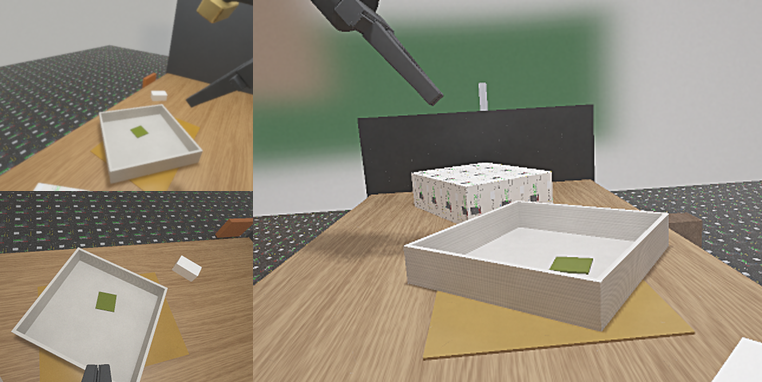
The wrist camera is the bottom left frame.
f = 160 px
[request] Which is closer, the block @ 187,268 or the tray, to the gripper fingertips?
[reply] The tray
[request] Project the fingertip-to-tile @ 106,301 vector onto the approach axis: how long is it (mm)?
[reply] 277 mm
